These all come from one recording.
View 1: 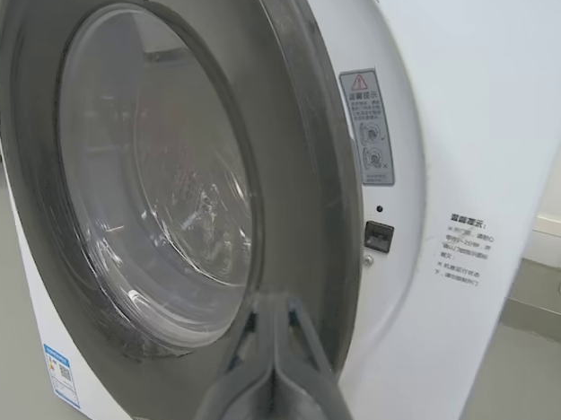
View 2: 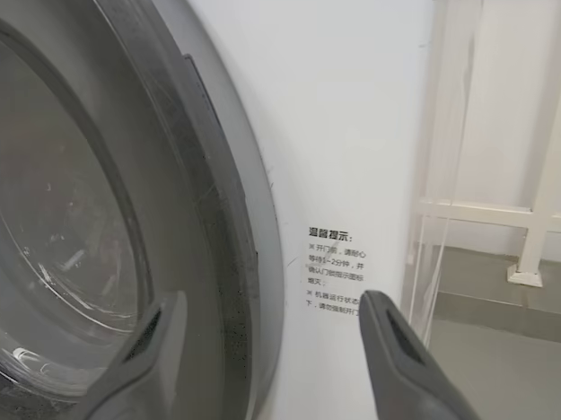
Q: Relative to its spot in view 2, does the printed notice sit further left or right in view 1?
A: right
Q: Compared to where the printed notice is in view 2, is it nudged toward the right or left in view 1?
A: right
